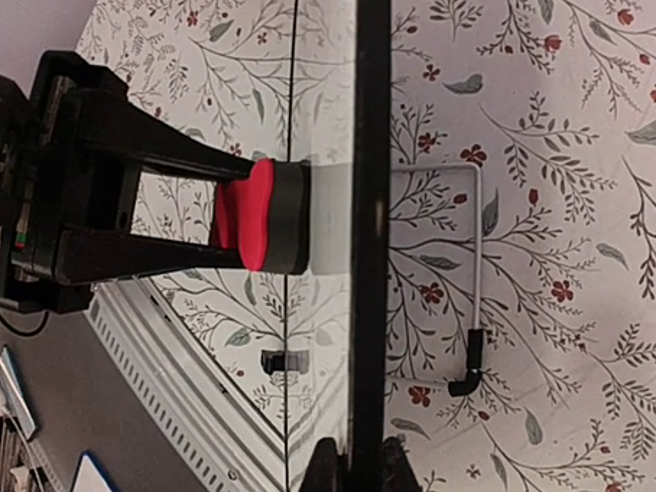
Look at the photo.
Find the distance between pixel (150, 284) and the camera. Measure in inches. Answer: About 19.4 in.
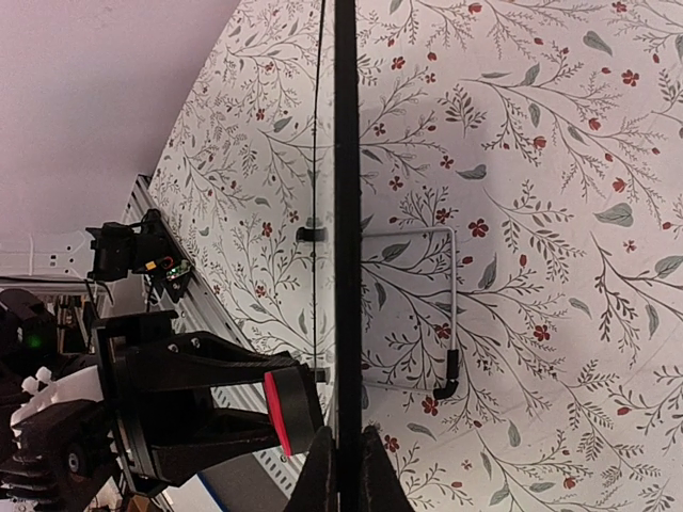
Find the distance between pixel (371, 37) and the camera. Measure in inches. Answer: About 14.6 in.
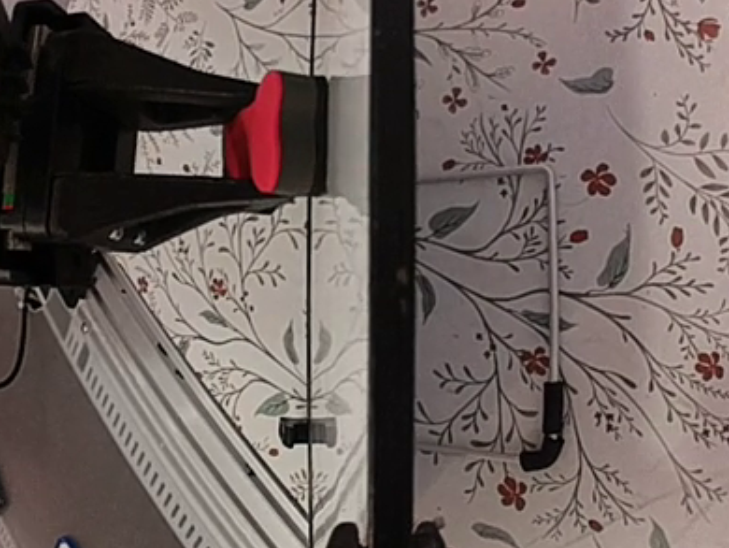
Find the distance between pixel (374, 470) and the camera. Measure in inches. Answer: About 3.1 in.
